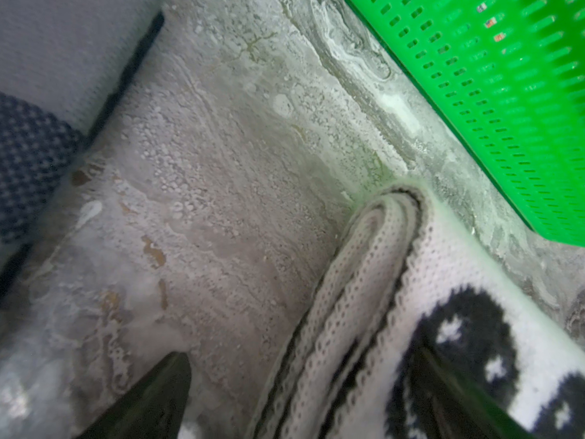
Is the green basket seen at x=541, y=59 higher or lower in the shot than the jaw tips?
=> Higher.
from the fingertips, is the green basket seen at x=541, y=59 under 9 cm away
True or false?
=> False.
